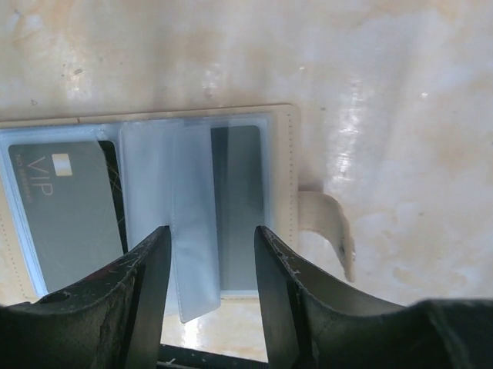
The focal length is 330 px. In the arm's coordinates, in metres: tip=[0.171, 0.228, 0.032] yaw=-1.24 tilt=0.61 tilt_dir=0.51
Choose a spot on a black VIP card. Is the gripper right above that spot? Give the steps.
Black VIP card: pixel (68, 178)
Spot straight below the gripper: (216, 220)
Offset right in the picture ≈ -0.074 m
Offset up in the picture ≈ 0.019 m
Picture right, in the arm's axes = (cos(yaw), sin(yaw)) = (cos(-1.24), sin(-1.24)) = (0.325, -0.946)
Picture up, in the arm's axes = (-sin(yaw), cos(yaw)) = (0.946, 0.325)
Move = offset right × picture right + offset up × picture up = -0.074 × (0.325, -0.946) + 0.019 × (0.946, 0.325) = (-0.006, 0.076) m
Goal = tip + move = (0.171, 0.228) + (-0.006, 0.076) = (0.165, 0.304) m
Length of the move = √((-0.006)² + 0.076²) = 0.076 m
Lined up (within 0.02 m)? 0.076 ≥ 0.02, so no
